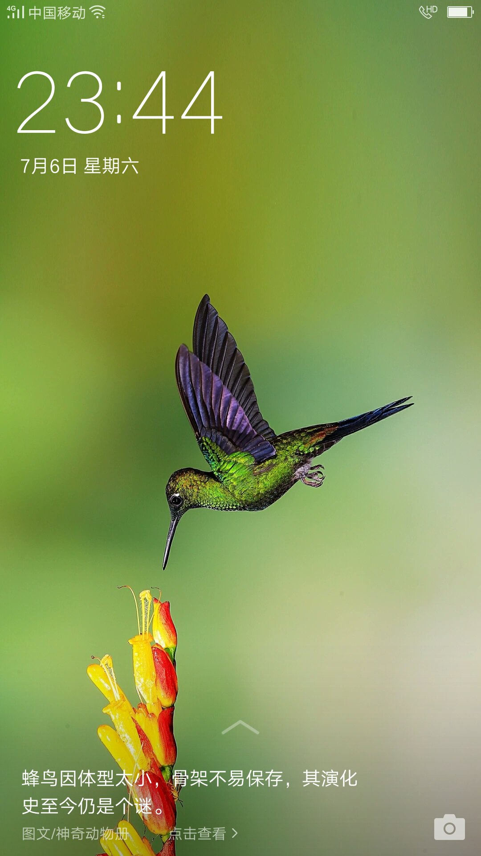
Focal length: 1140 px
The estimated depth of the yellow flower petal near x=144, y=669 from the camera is 0.440 m.
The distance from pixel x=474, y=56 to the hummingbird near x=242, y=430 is 0.175 m.
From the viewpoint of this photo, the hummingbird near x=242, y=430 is 0.440 m away.
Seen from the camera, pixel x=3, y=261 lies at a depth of 0.451 m.
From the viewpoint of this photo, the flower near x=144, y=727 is 0.434 m away.
